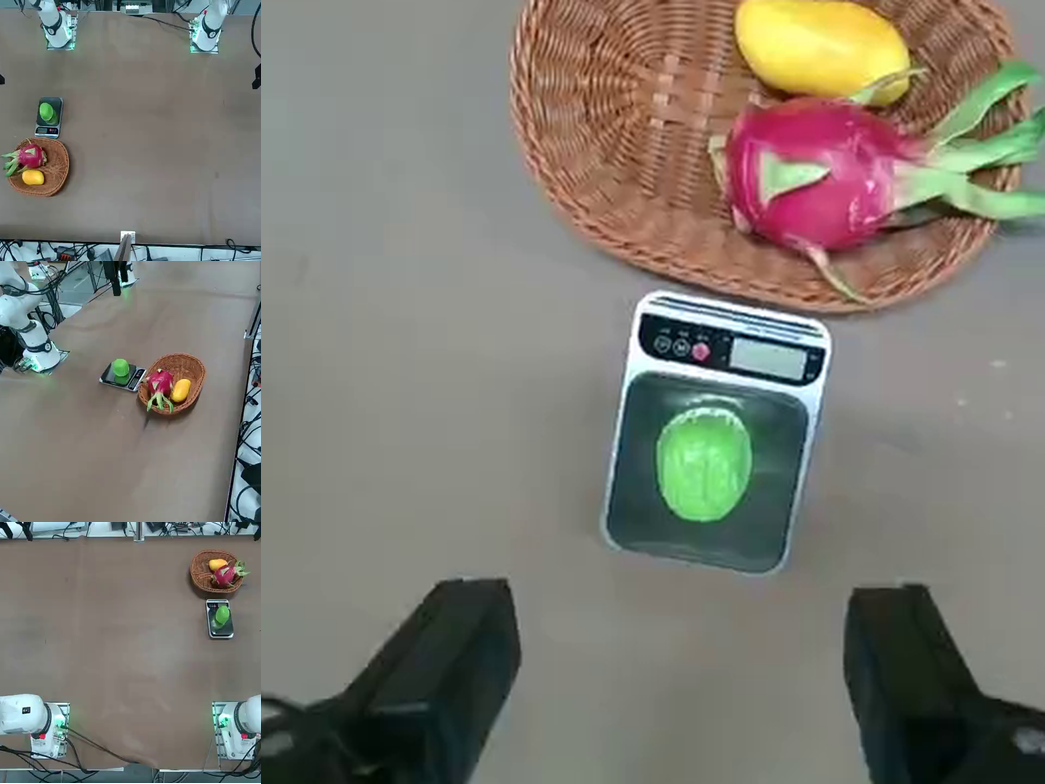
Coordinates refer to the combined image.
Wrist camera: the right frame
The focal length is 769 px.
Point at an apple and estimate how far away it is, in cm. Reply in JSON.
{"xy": [703, 464], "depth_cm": 50.6}
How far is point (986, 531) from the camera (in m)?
0.604
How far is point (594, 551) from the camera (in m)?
0.618
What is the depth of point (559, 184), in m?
0.518
